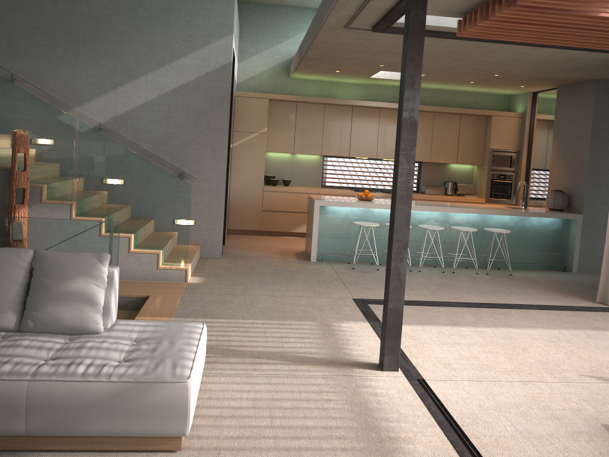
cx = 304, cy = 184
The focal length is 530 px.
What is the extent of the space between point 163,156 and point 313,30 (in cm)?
272

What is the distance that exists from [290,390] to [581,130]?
266 inches

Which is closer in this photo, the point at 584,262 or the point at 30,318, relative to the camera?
the point at 30,318

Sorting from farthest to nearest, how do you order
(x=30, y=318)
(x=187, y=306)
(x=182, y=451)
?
1. (x=187, y=306)
2. (x=30, y=318)
3. (x=182, y=451)

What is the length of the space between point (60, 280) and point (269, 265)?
13.7 feet

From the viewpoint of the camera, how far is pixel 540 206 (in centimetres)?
1011

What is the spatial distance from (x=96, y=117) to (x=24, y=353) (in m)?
4.86

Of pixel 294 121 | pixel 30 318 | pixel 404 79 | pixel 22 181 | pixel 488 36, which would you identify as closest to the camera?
pixel 30 318

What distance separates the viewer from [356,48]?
22.2ft

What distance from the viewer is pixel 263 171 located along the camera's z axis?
9.48 m

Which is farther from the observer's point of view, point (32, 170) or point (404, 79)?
point (32, 170)

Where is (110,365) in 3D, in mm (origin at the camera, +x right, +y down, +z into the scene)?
(-1018, 953, 2764)

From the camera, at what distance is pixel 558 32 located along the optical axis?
14.9 ft

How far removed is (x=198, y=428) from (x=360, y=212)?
514cm

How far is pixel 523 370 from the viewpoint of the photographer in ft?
13.6

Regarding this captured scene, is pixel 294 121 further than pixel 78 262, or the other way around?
pixel 294 121

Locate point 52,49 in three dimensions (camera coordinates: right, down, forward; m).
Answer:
(-3.38, -1.80, 7.03)

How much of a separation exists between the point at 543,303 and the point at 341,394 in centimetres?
365

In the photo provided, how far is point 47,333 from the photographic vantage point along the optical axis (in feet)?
10.5

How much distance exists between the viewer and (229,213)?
31.1ft

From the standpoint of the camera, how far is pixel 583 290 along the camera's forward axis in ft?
22.8

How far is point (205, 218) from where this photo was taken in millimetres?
7405

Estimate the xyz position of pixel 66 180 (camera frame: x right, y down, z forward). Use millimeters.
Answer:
(-2666, -42, 5898)
